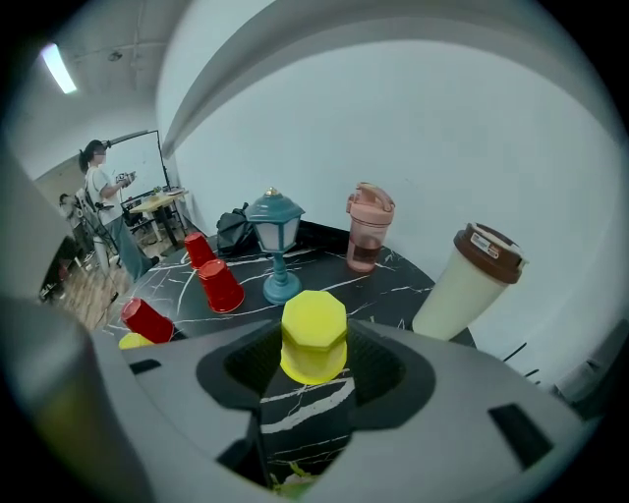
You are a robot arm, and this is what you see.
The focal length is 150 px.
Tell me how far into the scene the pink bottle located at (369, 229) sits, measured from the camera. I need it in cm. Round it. Somewhere near 28 cm.
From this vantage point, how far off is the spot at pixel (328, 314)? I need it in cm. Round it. It's 11 cm away.
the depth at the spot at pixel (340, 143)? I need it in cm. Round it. It's 39 cm away.
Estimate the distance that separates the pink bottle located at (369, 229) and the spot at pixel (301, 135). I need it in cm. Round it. They're about 42 cm apart.
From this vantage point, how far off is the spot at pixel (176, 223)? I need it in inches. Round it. Close to 87 in.
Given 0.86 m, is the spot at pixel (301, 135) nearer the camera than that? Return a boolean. true
